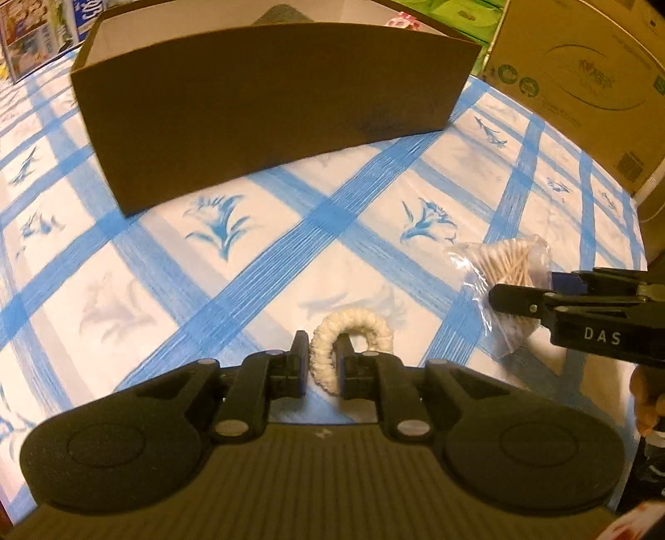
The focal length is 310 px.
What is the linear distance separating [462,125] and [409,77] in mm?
151

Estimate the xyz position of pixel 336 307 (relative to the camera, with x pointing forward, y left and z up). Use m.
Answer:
(0.183, -0.008, -0.026)

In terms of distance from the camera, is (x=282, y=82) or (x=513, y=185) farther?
(x=513, y=185)

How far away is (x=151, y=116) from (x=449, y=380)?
0.192 metres

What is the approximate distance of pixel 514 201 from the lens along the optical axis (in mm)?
269

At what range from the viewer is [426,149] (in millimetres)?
285

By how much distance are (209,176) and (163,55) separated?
101 mm

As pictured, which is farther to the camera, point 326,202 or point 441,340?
point 326,202

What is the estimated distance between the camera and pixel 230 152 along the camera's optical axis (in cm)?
20.2

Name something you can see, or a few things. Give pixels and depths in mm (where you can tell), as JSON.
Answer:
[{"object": "brown cardboard box", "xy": [266, 99], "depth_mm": 180}, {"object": "cream fabric ring", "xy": [358, 326]}, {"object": "large cardboard carton", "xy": [582, 79]}]

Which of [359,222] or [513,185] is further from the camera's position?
[513,185]

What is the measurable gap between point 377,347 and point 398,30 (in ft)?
0.710

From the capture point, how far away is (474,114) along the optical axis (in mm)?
359

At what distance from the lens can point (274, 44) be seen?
0.484 ft

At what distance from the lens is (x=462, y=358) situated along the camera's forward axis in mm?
175

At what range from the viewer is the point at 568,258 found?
242 millimetres

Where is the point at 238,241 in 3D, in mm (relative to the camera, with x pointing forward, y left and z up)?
(196, 55, 14)

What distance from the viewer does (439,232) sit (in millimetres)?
227
